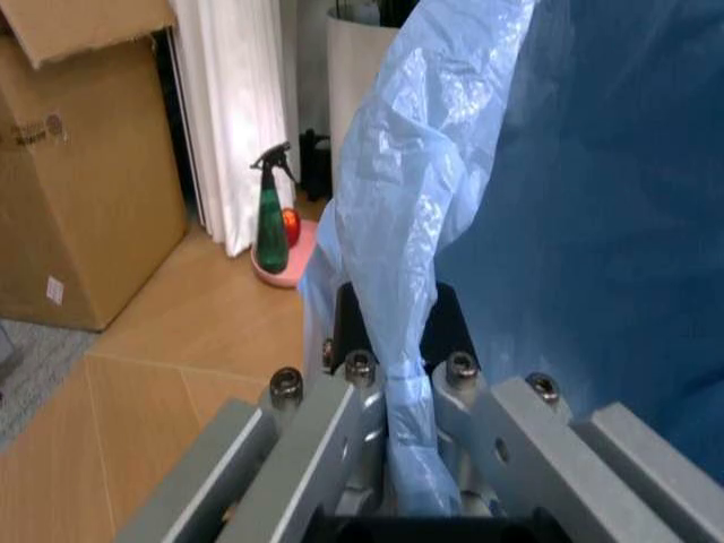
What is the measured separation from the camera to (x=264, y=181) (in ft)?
2.588

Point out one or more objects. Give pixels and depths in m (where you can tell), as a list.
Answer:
- green spray bottle [270,221]: 0.815 m
- light-blue bag [403,339]

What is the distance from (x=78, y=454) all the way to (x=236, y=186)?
490 millimetres

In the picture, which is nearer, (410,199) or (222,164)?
(410,199)

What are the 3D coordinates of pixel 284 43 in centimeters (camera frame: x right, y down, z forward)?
(-18.5, -43.0, 90.3)

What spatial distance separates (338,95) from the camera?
80.1 centimetres

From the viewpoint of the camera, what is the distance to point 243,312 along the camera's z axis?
77.9cm

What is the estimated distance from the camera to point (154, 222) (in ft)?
2.754

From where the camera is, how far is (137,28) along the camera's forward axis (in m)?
0.667

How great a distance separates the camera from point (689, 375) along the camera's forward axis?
0.613 ft

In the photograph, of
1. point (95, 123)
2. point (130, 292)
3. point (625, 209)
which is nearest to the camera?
point (625, 209)

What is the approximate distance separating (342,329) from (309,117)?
3.918 feet

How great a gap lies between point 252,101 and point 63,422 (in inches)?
22.67

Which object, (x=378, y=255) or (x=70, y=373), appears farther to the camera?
(x=70, y=373)

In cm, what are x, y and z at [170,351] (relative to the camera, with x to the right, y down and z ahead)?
(-36.6, 11.3, 70.5)

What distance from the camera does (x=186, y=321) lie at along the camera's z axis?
2.490 ft

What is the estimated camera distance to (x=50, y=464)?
0.550m

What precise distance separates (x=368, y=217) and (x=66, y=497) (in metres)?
0.646
